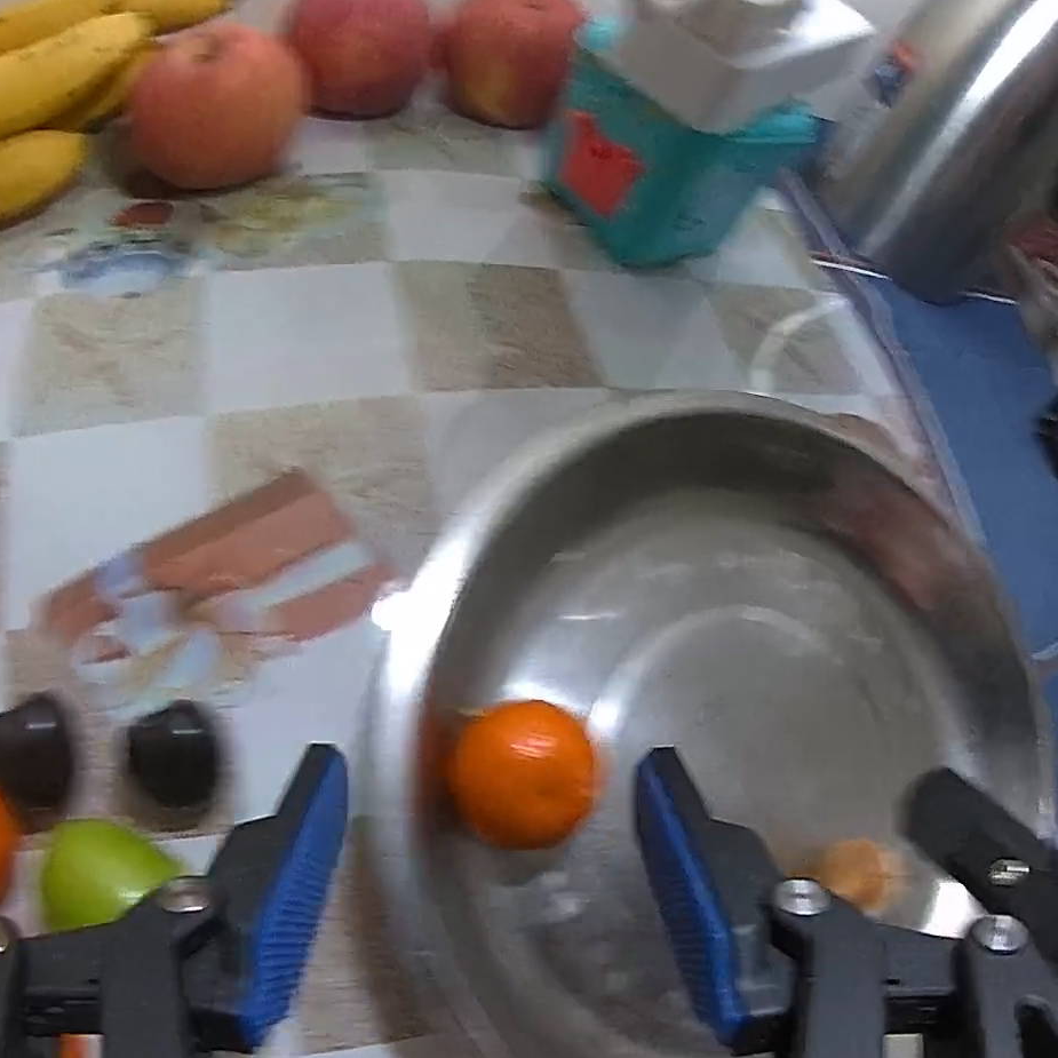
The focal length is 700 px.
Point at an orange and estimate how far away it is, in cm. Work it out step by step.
Pixel: (519, 769)
Opposite edges: (457, 809), (590, 742)
Size in the image = sqrt((590 - 457)^2 + (809 - 742)^2) = 149 px
Real size ≈ 3.4 cm
Distance = focal length * real size / size in the image = 700 * 3.4 / 149 = 16.0 cm
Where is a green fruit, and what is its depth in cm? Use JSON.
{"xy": [101, 867], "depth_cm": 12.2}
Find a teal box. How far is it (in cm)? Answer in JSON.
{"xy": [653, 185], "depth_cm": 22.2}
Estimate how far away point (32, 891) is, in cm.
14.0
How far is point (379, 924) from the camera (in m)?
0.158
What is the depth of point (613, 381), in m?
0.234
